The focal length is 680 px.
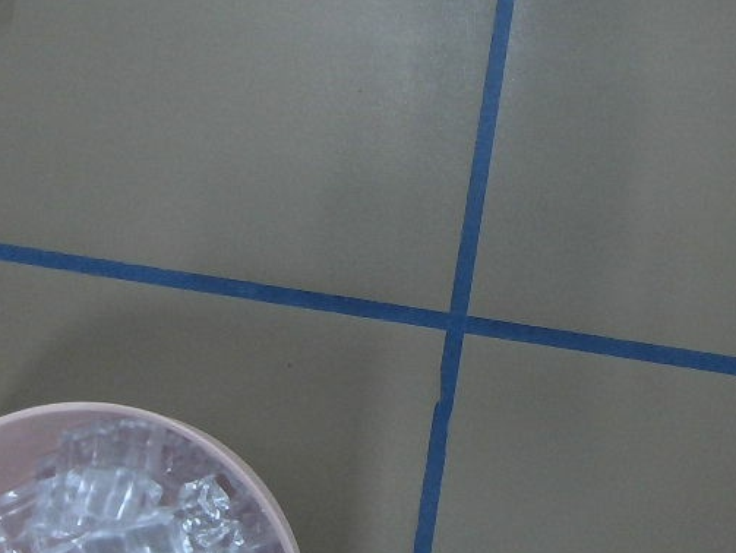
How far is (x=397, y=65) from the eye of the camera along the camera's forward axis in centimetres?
39.9

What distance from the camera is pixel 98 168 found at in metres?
0.407

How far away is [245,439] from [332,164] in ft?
0.541

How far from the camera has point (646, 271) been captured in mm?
377

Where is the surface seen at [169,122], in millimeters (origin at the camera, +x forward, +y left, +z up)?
(407, 119, 92)

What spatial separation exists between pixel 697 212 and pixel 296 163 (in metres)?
0.233

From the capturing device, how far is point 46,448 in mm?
341

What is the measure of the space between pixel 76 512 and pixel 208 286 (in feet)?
0.439

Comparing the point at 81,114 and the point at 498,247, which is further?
the point at 81,114

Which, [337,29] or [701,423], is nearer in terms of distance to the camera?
[701,423]

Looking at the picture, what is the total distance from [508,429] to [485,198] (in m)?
0.131

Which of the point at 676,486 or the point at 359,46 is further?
the point at 359,46

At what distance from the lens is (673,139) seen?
382 mm

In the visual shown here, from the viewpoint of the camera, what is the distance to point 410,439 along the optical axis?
0.380 m

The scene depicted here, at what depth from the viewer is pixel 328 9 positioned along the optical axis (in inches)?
15.95

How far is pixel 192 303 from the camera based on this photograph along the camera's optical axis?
1.299 feet

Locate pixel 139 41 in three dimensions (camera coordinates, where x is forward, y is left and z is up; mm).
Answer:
(413, 139, 143)

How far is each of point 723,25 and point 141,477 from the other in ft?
1.325

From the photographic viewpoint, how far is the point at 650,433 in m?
0.370

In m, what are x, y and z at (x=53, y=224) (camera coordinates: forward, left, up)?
(0.406, 0.185, 0.031)

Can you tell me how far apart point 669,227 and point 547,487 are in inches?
6.37
